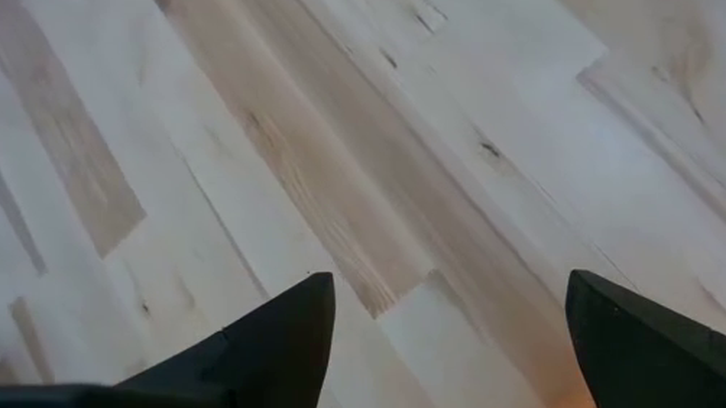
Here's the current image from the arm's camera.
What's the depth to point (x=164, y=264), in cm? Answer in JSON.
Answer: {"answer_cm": 30.7}
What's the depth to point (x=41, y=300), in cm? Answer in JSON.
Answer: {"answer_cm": 34.7}
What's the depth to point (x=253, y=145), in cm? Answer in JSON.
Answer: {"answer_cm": 29.1}
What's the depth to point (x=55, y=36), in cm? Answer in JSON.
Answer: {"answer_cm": 37.7}
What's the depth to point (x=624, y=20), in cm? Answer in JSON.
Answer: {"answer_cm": 21.5}
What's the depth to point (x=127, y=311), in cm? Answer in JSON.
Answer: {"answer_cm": 31.4}
